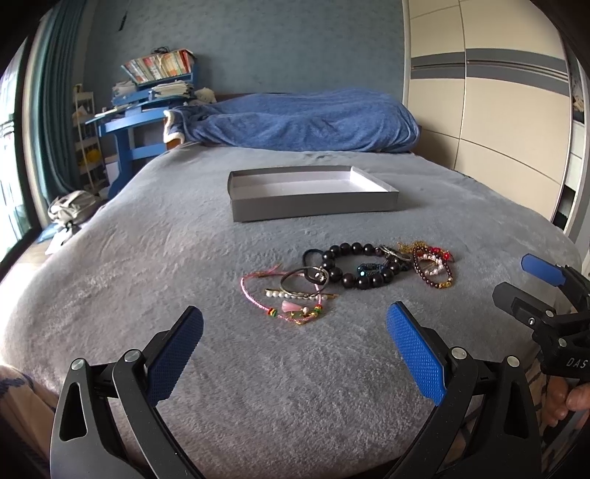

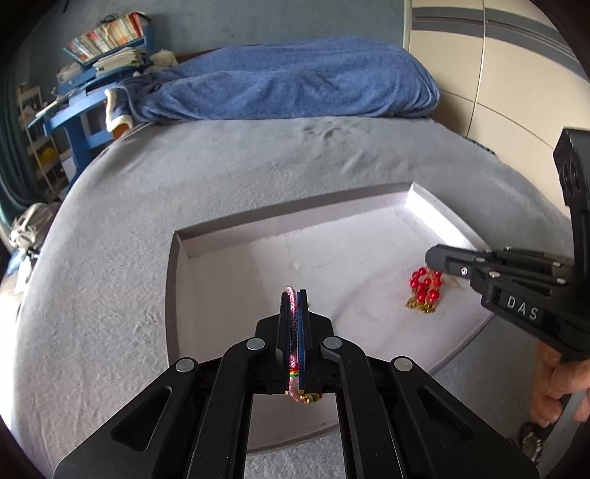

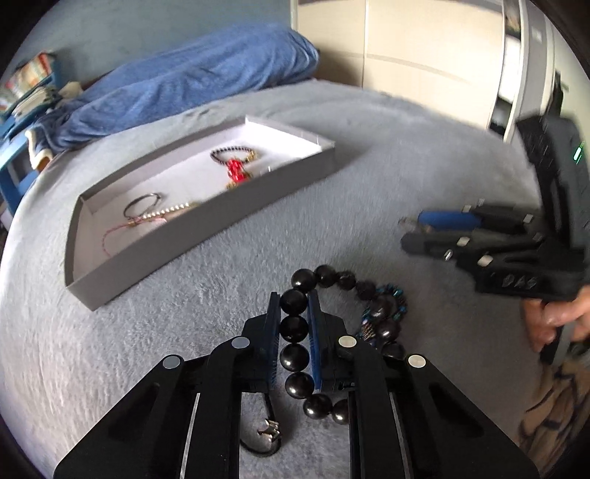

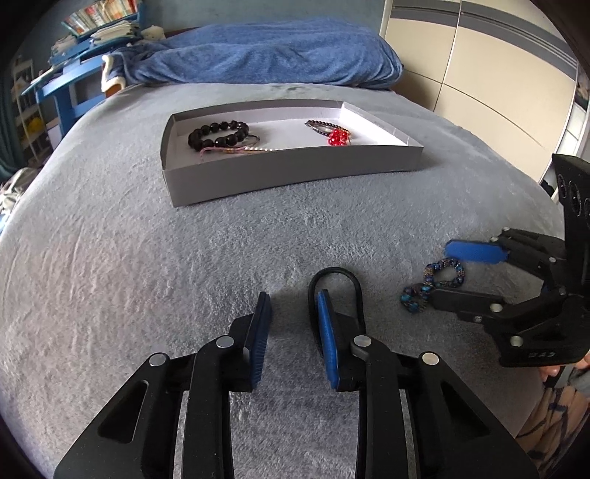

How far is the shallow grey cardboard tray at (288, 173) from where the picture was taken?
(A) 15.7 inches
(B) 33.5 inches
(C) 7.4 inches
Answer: (C)
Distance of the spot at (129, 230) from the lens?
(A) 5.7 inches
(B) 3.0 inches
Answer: (A)
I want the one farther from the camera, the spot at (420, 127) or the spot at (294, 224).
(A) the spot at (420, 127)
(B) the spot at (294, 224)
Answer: (A)
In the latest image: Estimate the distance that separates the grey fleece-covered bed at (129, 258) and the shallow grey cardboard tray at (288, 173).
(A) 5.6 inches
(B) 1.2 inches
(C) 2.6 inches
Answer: (A)
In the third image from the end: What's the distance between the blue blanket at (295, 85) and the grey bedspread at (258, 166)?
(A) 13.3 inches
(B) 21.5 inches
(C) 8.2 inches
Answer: (B)
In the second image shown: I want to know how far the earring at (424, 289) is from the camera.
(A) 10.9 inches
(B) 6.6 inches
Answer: (B)
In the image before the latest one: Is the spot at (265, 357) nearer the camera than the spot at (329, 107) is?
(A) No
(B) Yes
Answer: (B)
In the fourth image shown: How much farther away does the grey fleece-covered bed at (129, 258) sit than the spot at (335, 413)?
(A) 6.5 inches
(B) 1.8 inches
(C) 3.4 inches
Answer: (B)
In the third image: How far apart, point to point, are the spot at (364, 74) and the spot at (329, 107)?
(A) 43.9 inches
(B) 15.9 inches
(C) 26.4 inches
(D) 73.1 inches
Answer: (A)
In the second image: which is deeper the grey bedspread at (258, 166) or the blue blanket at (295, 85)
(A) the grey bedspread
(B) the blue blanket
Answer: (B)
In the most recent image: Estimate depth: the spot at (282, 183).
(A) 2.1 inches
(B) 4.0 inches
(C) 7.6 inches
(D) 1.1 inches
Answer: (C)
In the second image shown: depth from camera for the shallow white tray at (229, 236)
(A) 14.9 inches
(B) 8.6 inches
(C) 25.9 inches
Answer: (B)
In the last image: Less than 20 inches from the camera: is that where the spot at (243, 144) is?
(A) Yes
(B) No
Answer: (A)
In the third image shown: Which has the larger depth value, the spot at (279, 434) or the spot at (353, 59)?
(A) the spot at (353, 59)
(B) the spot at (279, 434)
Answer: (A)
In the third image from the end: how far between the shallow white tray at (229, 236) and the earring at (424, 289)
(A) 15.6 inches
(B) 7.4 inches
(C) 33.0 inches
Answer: (B)
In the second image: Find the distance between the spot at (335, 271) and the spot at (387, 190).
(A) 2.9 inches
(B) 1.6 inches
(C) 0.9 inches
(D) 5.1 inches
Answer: (D)
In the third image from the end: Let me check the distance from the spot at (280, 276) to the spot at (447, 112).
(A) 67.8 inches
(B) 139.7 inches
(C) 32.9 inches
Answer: (A)
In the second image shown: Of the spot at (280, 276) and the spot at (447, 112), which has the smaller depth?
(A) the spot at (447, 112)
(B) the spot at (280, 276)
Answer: (B)
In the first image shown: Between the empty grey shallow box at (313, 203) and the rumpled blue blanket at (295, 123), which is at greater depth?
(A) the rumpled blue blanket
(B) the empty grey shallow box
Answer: (A)
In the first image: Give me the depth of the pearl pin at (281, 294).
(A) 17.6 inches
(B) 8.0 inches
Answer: (B)
